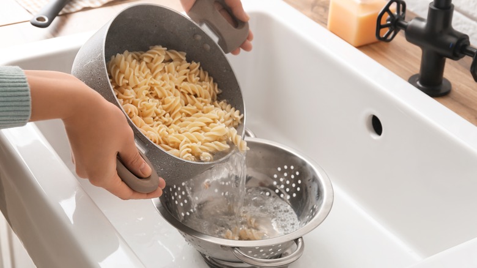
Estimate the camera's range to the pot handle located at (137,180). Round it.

Roughly 112 cm from the viewpoint.

